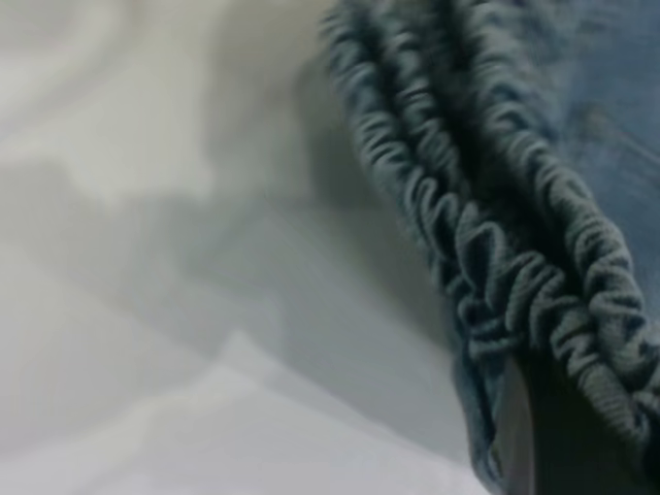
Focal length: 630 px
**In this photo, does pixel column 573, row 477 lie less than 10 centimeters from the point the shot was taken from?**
Yes

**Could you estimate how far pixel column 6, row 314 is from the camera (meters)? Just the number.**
0.160

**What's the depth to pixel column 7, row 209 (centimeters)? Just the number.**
15.5

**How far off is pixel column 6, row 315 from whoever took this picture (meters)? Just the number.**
0.160

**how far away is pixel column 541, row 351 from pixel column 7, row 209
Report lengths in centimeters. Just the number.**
14.1

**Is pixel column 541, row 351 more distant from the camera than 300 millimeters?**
No

